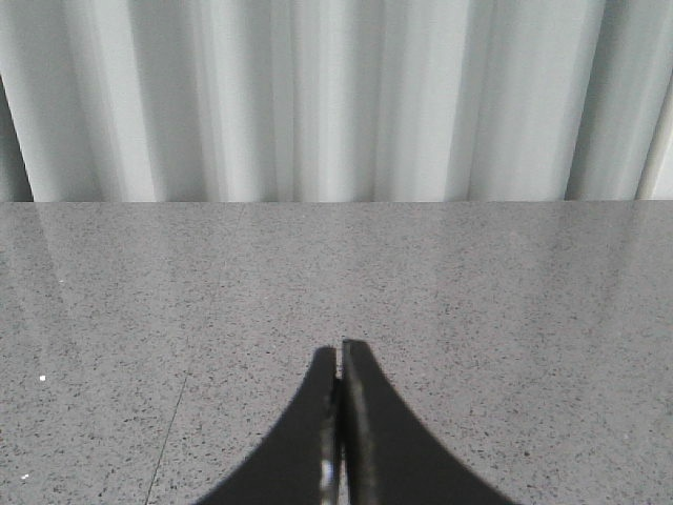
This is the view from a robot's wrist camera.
### In this photo, does the surface at [544, 206] lie less than 110 centimetres from the point the shot was taken from?
yes

### Report the depth value at the surface at [436, 469]. Tell me briefly.
I'd estimate 6.8 centimetres.

### The surface at [27, 275] is how far from the camera? Tell me briefly.
Looks like 53.3 centimetres.

### Work out how far the surface at [207, 355] is from the surface at [27, 275]. Tell me briefly.
About 24.3 centimetres apart.

